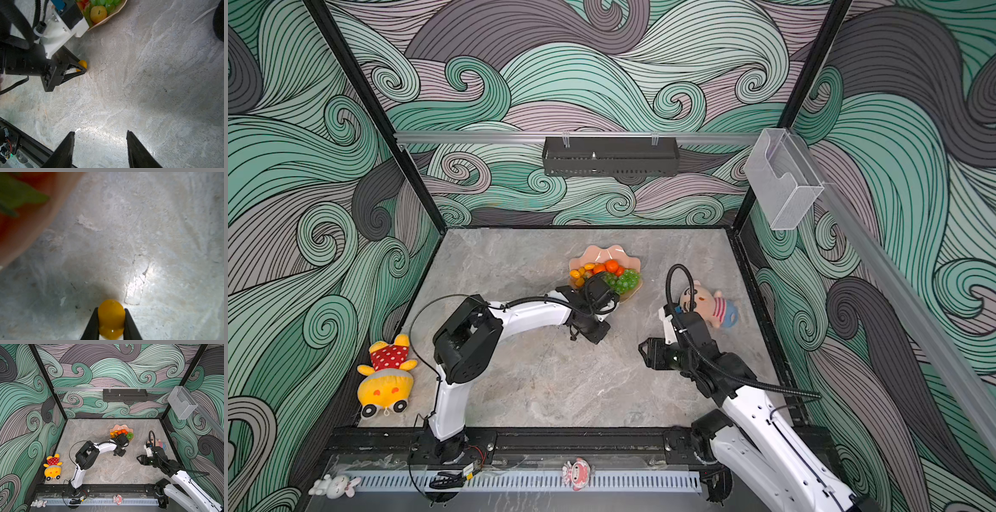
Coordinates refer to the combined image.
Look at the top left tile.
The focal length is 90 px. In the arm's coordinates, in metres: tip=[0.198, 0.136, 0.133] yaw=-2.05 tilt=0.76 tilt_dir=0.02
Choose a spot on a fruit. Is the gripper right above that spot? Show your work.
Fruit: at (83, 64)
Going straight down, the gripper lands at: (123, 117)
Gap right in the image ≈ -0.098 m
Gap up in the image ≈ 0.126 m
Image right, in the arm's axes = (cos(yaw), sin(yaw)) = (cos(-2.05), sin(-2.05)) = (-0.461, -0.887)
Image up, in the arm's axes = (-sin(yaw), cos(yaw)) = (0.887, -0.461)
Move = gap right × image right + gap up × image up = -0.098 × (-0.461, -0.887) + 0.126 × (0.887, -0.461) = (0.157, 0.029) m
Target = tip + move = (0.198, 0.136) + (0.157, 0.029) = (0.355, 0.165) m
Distance to move = √(0.157² + 0.029²) = 0.160 m
Lined up (within 0.02 m)? 0.160 ≥ 0.02, so no
